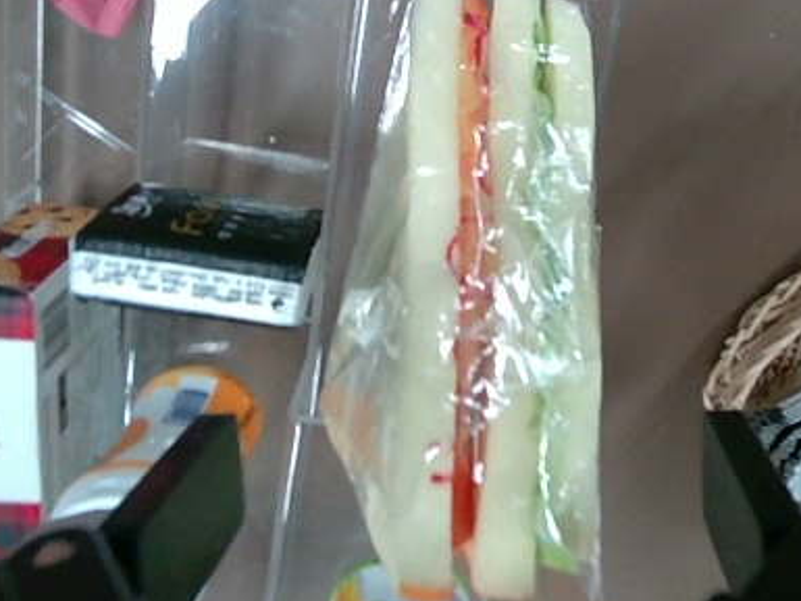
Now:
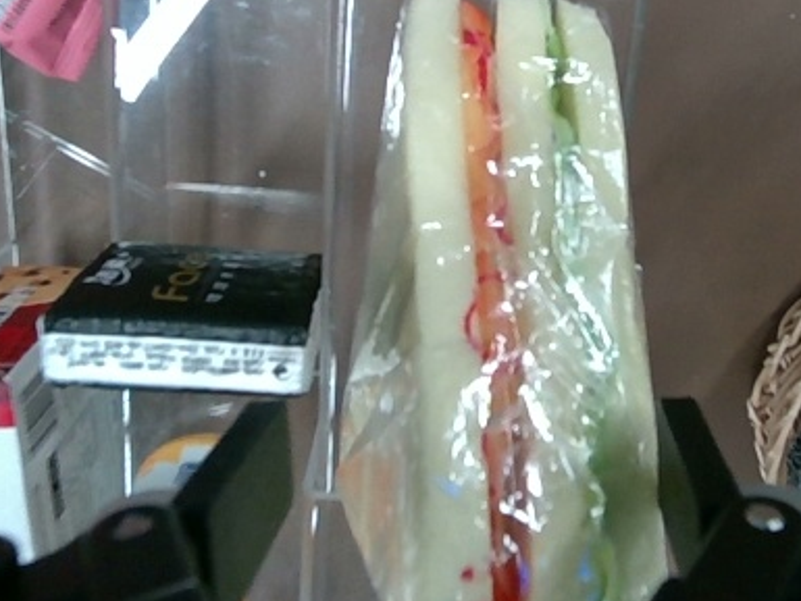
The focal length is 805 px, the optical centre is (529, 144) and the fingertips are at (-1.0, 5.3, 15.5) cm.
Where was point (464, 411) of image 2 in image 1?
[440, 321]
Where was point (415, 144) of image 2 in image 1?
[415, 103]
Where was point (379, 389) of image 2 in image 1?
[367, 314]
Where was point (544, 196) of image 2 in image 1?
[521, 155]
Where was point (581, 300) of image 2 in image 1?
[546, 242]
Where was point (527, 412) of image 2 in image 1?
[493, 326]
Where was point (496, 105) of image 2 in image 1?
[487, 76]
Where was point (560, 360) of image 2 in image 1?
[523, 288]
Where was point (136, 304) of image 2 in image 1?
[155, 234]
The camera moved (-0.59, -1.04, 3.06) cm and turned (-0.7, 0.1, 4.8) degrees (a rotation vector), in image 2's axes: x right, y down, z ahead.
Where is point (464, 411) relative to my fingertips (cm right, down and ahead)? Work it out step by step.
In image 1: (440, 321)
Lens distortion: small
Without the rotation = (440, 321) rotated by (0.7, -0.1, -4.8) degrees = (453, 318)
Parallax in y = 318 - 411 = -93 px
Pixels from centre = 318 - 144 = 174 px
Depth = (focal length × move down - pixels from centre × move ahead) / parallax = (805 × (-1.04) - 174 × 3.06) / (-93) = (-837.2 - 532.44) / (-93) = -1369.64 / (-93) = 14.7 cm
Right of the camera = (x - centre x) × depth / focal length = (464 - 529) × 14.7 / 805 = -1.2 cm
Down from the camera = (y - centre y) × depth / focal length = (411 - 144) × 14.7 / 805 = 4.9 cm
From the fingertips = (right, down, depth) - fingertips = (-1.2, 4.9, 14.7) - (-1.0, 5.3, 15.5) = (-0.2, -0.4, -0.8) cm
Between the fingers? yes
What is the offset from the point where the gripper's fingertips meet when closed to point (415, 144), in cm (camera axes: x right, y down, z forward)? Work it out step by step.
In image 1: (415, 103)
Lens distortion: small
Without the rotation = (415, 103) rotated by (0.7, -0.1, -4.8) degrees = (410, 103)
Parallax in y = 103 - 144 = -41 px
Pixels from centre = 103 - 144 = -41 px
Depth = (focal length × move down - pixels from centre × move ahead) / parallax = (805 × (-1.04) - (-41) × 3.06) / (-41) = (-837.2 - (-125.46)) / (-41) = -711.74 / (-41) = 17.4 cm
Right of the camera = (x - centre x) × depth / focal length = (415 - 529) × 17.4 / 805 = -2.5 cm
Down from the camera = (y - centre y) × depth / focal length = (144 - 144) × 17.4 / 805 = 0.0 cm
From the fingertips = (right, down, depth) - fingertips = (-2.5, 0.0, 17.4) - (-1.0, 5.3, 15.5) = (-1.5, -5.3, 1.9) cm
Between the fingers? no
